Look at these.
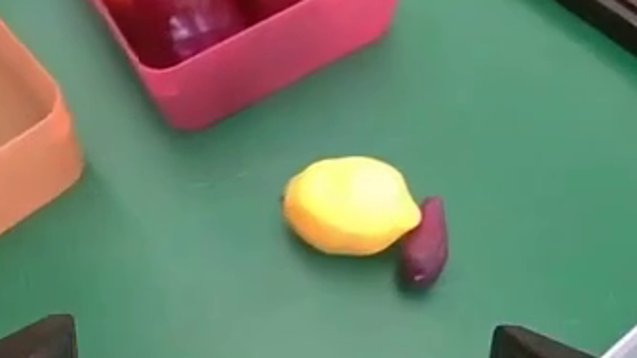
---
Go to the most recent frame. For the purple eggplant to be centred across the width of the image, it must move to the left.
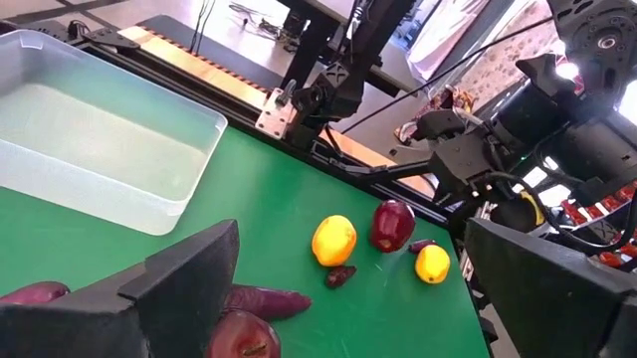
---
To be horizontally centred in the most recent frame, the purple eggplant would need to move right.
